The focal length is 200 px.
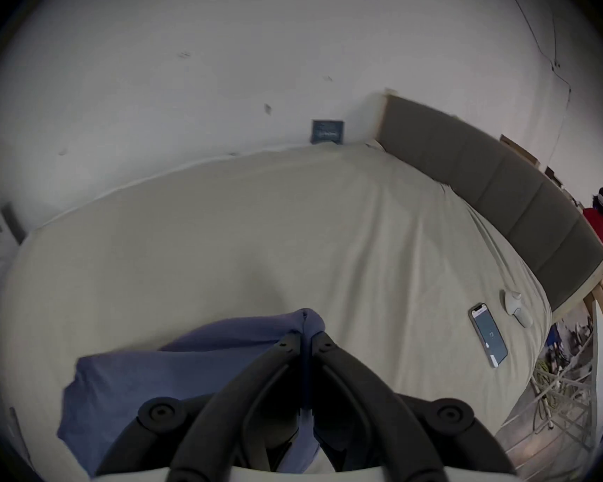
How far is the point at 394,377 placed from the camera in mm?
203

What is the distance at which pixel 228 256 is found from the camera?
30.2 cm

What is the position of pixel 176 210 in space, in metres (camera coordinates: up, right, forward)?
(0.065, -0.260, 0.360)

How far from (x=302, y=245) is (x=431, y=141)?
64.3 centimetres

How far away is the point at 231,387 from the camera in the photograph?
0.056 metres

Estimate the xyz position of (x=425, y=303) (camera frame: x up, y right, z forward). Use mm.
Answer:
(-103, 206, 281)

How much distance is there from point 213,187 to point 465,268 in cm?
59.4

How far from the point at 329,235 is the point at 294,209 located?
91 mm

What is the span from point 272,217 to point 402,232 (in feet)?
0.855

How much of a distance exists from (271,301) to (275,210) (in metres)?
0.186

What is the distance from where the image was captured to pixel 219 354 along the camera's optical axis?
19.0 centimetres

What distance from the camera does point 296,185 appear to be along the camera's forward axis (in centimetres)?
44.6

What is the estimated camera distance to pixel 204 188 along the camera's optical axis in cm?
41.5

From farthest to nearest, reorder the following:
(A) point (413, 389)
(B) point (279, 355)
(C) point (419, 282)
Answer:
(C) point (419, 282) → (A) point (413, 389) → (B) point (279, 355)

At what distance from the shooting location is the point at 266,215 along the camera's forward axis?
1.218 ft

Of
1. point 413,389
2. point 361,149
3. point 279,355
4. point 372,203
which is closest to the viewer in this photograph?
point 279,355

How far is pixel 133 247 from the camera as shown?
0.287 m

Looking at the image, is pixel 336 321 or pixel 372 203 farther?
pixel 372 203

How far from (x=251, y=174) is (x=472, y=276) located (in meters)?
0.567

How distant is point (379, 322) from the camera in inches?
9.99

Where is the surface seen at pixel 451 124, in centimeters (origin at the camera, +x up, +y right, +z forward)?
(40.2, 50.3, 47.6)

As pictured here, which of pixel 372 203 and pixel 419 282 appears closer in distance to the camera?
pixel 419 282

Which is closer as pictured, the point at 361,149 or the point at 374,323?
the point at 374,323
